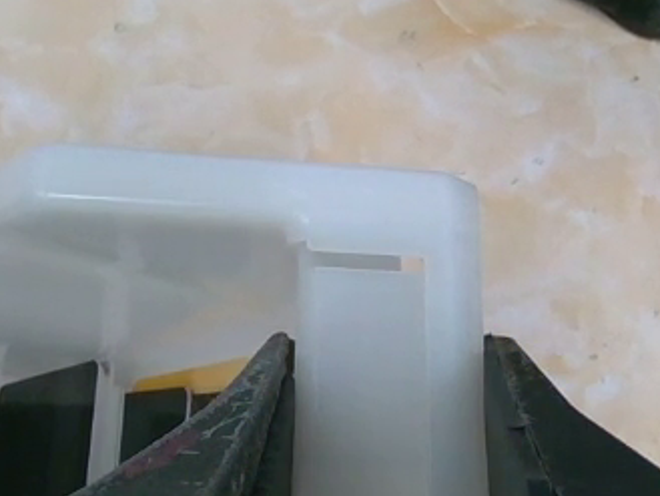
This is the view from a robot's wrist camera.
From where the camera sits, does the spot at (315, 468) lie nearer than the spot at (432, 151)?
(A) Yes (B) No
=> (A)
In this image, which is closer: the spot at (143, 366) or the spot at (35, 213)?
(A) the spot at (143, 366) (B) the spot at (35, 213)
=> (B)
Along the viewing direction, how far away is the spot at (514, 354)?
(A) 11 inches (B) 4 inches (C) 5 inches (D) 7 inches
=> (C)
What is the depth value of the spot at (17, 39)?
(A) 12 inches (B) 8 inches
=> (A)
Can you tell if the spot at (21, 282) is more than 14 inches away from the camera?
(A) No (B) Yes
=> (A)
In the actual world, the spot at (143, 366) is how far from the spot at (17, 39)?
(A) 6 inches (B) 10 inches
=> (A)
